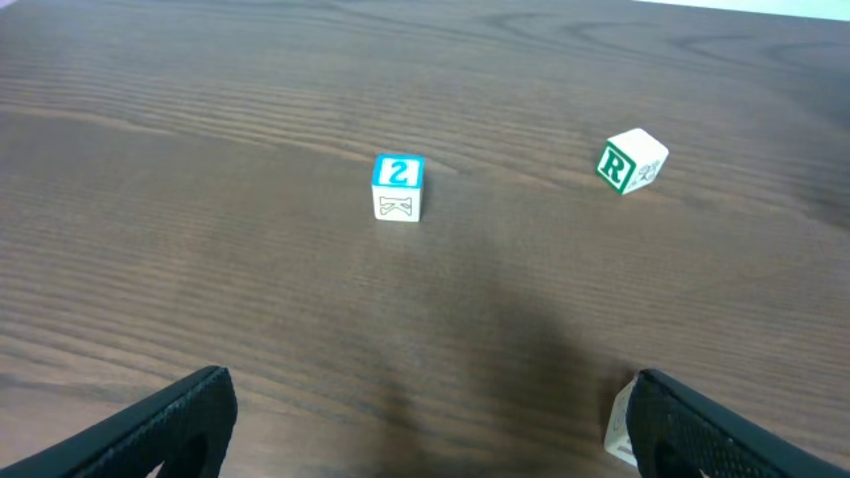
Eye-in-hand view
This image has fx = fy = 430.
Should you shift left or right to be lined up with the block near <632, 158>?
right
Camera-to-block near <632, 158> range in cm? Just the number.
28.1
How far would my fingertips travel in a straight line to get to the cube near <618, 442> in cm? Just the number.
13.8
